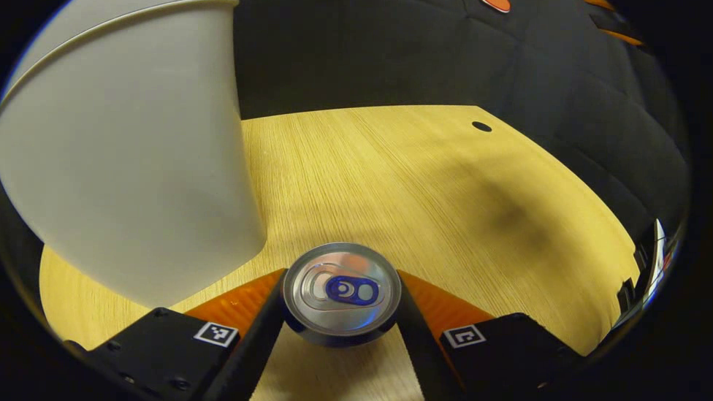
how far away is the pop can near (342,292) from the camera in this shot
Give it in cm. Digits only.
11.8
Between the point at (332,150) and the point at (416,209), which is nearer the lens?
point at (416,209)
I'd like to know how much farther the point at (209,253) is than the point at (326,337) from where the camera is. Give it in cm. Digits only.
8.8
